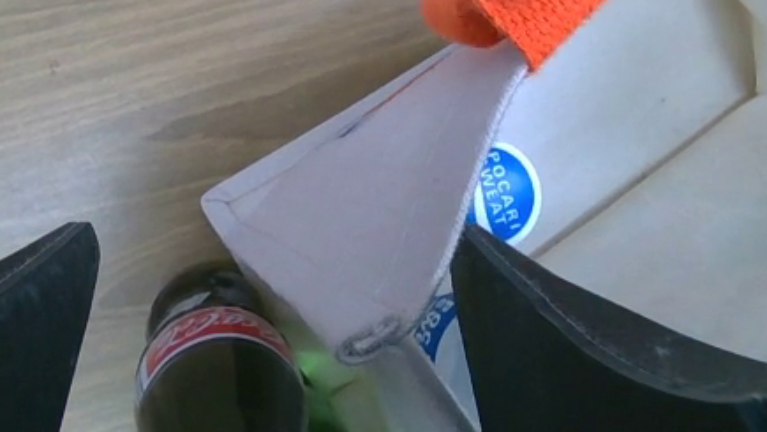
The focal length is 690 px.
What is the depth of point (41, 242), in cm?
13.0
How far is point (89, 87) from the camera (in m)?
0.357
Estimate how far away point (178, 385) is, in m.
0.206
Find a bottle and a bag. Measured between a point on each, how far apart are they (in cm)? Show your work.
Bottle: at (219, 390), depth ≈ 20.0 cm
Bag: at (642, 115), depth ≈ 40.9 cm
Gap across the image ≈ 24.5 cm
Depth gap = 40.9 - 20.0 = 20.9 cm
Straight-line distance = √(gap across the image² + depth gap²) = √(24.5² + 20.9²) = 32.2 cm
